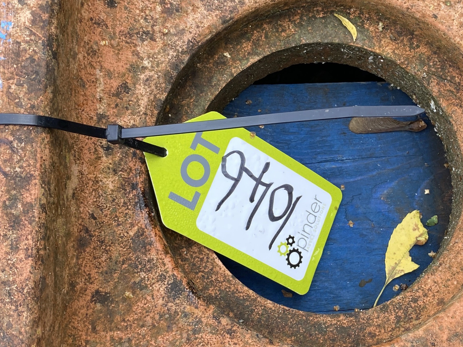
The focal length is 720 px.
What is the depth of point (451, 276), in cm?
33.9
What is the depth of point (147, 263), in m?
0.300
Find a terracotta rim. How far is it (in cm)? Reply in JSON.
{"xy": [390, 64], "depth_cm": 35.4}
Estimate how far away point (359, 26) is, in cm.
35.0
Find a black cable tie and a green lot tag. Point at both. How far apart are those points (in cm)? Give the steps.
Black cable tie: pixel (191, 125), depth ~ 28.3 cm
Green lot tag: pixel (245, 201), depth ~ 32.6 cm
Gap in the image plane ~ 3.5 cm
Depth gap = 32.6 - 28.3 = 4.3 cm
Total distance = sqrt(gap in the image plane**2 + depth gap**2) = sqrt(3.5**2 + 4.3**2) = 5.5 cm
